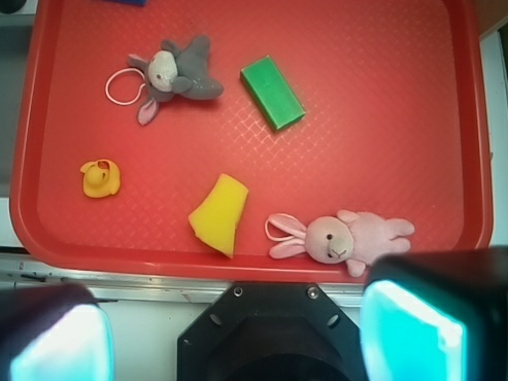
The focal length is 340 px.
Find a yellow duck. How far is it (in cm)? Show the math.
Pixel: (102, 181)
Edges: (98, 160), (104, 196)
Span in the image = √((104 - 98)² + (196 - 160)²) = 36 px
Physical span ≈ 3.1 cm
Distance = focal length × physical span / span in the image = 340 × 3.1 / 36 = 29.3 cm
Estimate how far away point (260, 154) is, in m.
0.289
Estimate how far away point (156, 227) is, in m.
0.284
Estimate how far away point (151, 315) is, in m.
0.280
